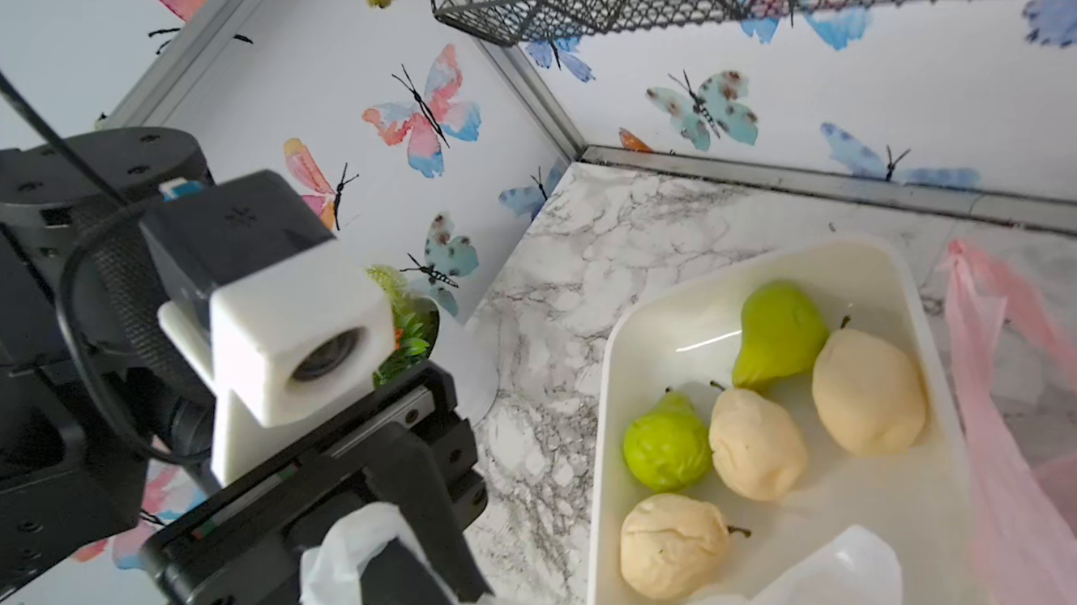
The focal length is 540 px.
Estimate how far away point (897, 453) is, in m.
0.387
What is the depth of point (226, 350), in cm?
11.8
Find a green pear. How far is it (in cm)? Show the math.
Pixel: (781, 325)
Opposite edges: (776, 379), (790, 284)
Size in pixels = sqrt((790 - 776)**2 + (379 - 284)**2) = 96 px
Actual size ~ 7.1 cm
Distance = focal length * actual size / size in pixels = 540 * 7.1 / 96 = 39.9 cm
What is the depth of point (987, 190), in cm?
46.1
